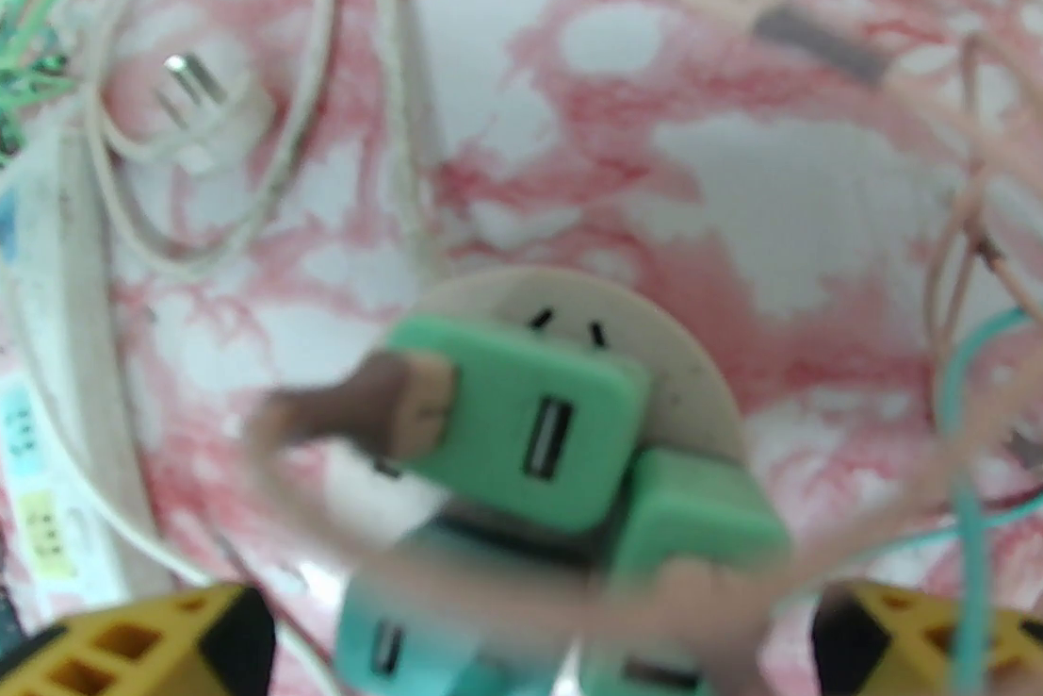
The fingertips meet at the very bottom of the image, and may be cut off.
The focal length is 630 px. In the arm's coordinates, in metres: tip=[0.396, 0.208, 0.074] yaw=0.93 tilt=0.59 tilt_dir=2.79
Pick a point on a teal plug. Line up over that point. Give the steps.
Teal plug: pixel (392, 653)
Spot straight below the gripper: (605, 535)
Offset right in the image ≈ -0.029 m
Offset up in the image ≈ -0.007 m
Image right, in the arm's axes = (cos(yaw), sin(yaw)) = (cos(0.93), sin(0.93)) = (0.598, 0.802)
Image up, in the arm's axes = (-sin(yaw), cos(yaw)) = (-0.802, 0.598)
Move = offset right * image right + offset up * image up = -0.029 * (0.598, 0.802) + (-0.007) * (-0.802, 0.598) = (-0.012, -0.027) m
Goal = tip + move = (0.396, 0.208) + (-0.012, -0.027) = (0.384, 0.181) m
Distance to move = sqrt((-0.012)^2 + (-0.027)^2) = 0.030 m
Lined up before the move (within 0.02 m)? 0.030 >= 0.02, so no
